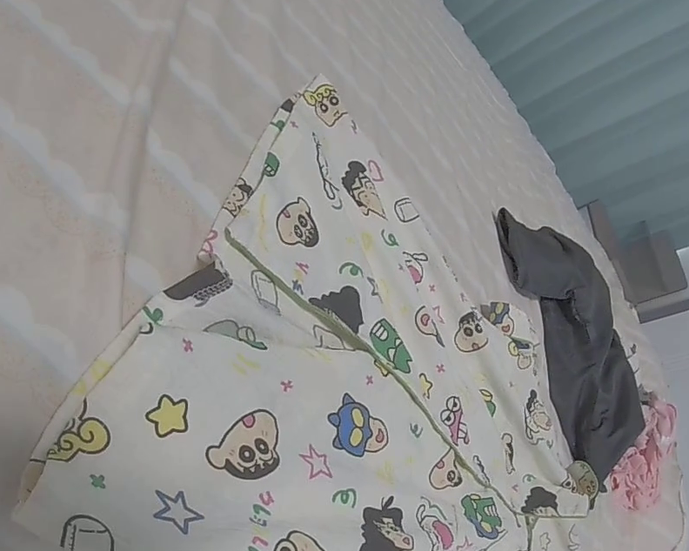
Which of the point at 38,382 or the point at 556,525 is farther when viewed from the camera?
the point at 556,525

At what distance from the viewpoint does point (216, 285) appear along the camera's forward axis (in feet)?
0.859

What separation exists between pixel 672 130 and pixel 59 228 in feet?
6.164

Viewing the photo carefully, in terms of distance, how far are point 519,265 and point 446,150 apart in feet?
0.658

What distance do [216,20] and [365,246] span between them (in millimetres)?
247

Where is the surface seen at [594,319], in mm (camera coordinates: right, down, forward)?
(423, 59, 712)

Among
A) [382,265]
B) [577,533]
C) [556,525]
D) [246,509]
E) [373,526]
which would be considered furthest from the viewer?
[577,533]

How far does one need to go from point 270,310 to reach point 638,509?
996 mm

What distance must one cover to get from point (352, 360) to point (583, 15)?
1.506m

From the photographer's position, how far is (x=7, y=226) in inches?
7.55

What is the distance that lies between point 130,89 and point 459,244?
0.416 m

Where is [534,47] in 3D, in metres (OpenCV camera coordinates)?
(0.616, -0.766, 1.397)

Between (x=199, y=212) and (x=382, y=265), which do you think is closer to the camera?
(x=199, y=212)

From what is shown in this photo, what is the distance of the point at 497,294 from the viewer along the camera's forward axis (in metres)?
0.612

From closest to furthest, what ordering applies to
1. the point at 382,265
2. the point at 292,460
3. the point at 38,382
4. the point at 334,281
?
the point at 38,382
the point at 292,460
the point at 334,281
the point at 382,265

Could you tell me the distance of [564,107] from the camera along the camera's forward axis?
151.1cm

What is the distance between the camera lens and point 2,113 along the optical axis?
21.1 centimetres

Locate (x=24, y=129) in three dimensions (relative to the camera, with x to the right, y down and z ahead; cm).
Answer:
(-17.4, -9.0, 21.8)

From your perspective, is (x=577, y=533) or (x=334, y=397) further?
(x=577, y=533)

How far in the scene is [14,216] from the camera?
196 millimetres

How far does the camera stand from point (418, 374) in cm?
38.0

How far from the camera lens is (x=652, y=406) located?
0.836m

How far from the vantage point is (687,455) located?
1.148 metres
